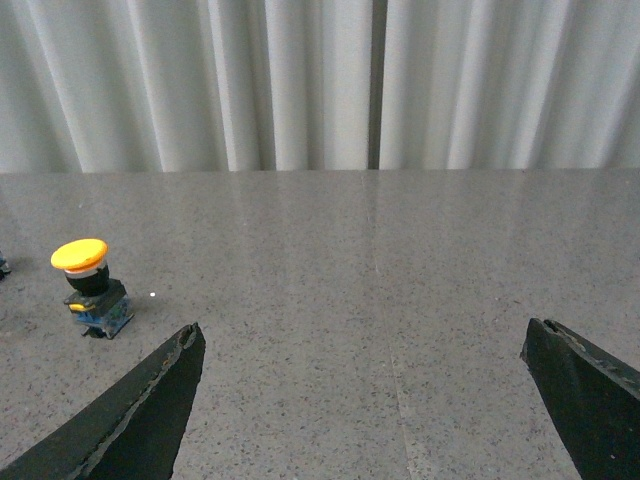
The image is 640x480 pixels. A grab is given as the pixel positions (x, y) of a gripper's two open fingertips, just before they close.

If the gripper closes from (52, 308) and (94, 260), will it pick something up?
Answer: Yes

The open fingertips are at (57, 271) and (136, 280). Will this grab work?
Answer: Yes

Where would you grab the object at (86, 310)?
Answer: [[47, 296], [129, 270]]

